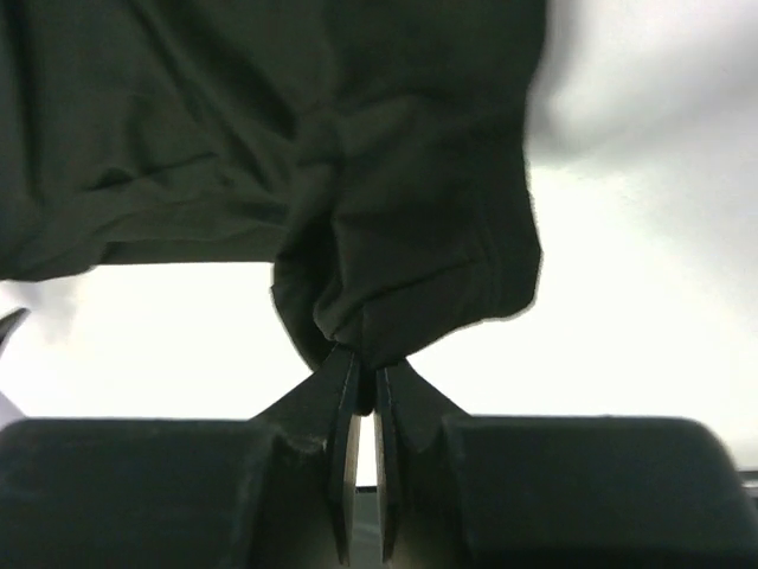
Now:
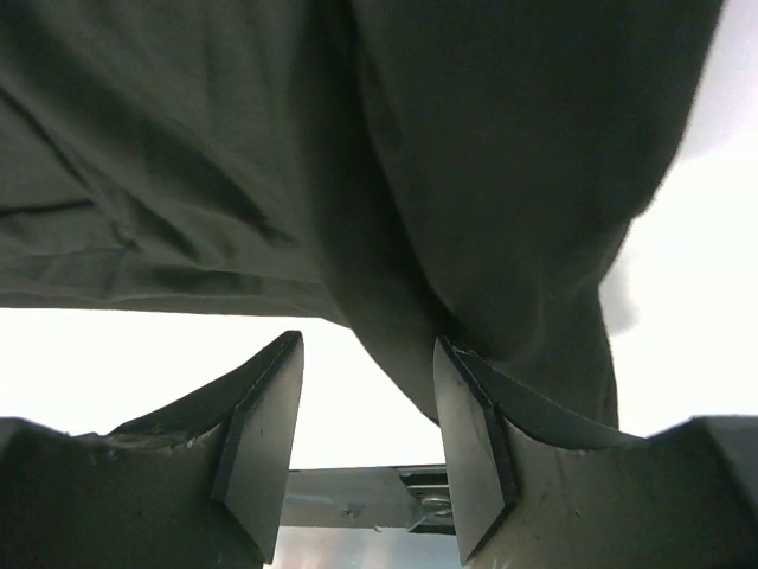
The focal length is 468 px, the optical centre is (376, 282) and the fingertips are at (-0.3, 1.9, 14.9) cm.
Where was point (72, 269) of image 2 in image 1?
[192, 212]
